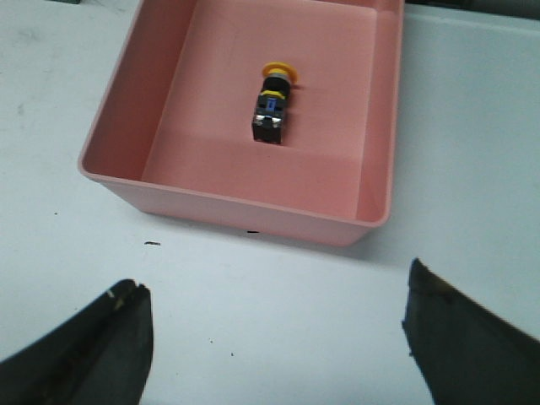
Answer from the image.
By my estimate, the spot at (102, 148) is 347 millimeters from the camera.
By my estimate, the spot at (160, 345) is 371 millimeters from the camera.
By my estimate, the spot at (340, 315) is 377 millimeters from the camera.
By my estimate, the spot at (310, 339) is 370 millimeters from the camera.
By my estimate, the spot at (150, 35) is 402 millimeters from the camera.
By my estimate, the spot at (142, 159) is 421 millimeters from the camera.
The camera sees the spot at (443, 67) at a depth of 474 millimeters.
